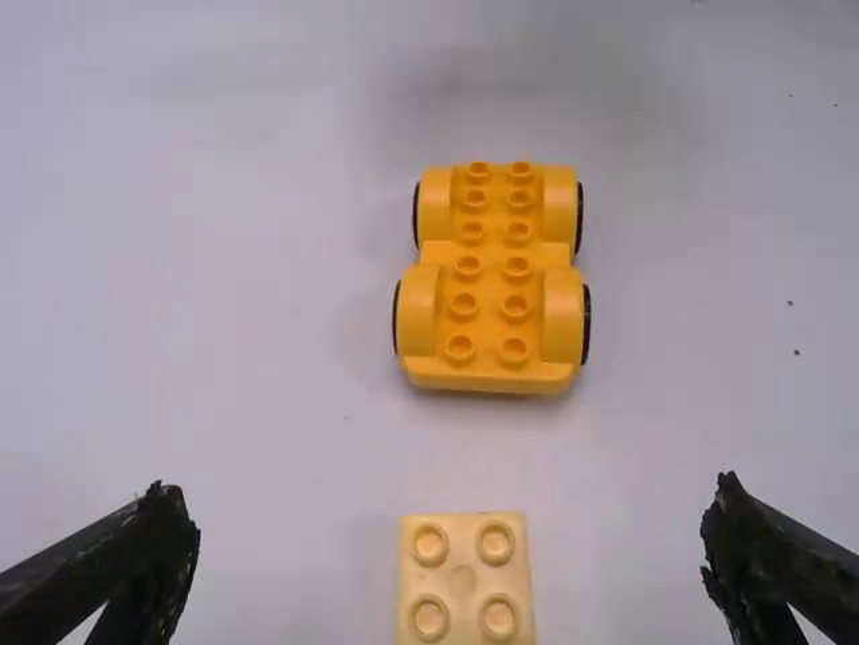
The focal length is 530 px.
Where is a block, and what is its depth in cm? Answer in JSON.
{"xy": [465, 582], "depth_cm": 12.1}
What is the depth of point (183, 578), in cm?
9.3
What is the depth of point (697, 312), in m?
0.183
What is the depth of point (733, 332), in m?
0.178
